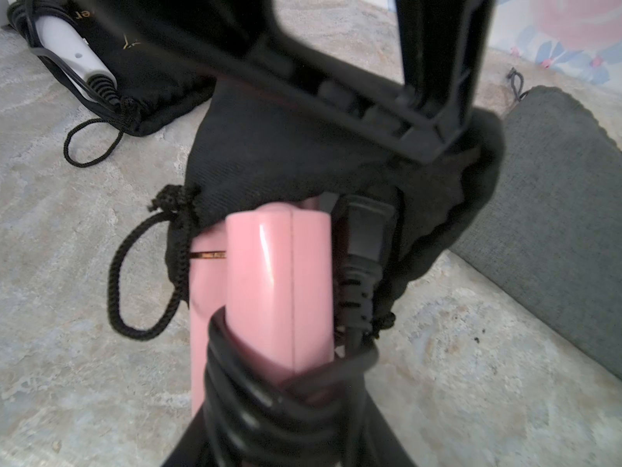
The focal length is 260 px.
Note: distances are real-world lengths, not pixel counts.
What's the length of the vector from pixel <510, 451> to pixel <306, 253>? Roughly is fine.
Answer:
They're about 26 cm apart.
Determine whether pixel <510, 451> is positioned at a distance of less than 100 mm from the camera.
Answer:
Nope
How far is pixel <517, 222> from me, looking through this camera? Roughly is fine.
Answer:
I'd estimate 28 cm.
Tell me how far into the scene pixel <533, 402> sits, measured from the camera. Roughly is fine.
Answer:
About 24 cm.
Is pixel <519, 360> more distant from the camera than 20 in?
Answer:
Nope
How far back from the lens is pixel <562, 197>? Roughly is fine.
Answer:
Close to 30 cm.
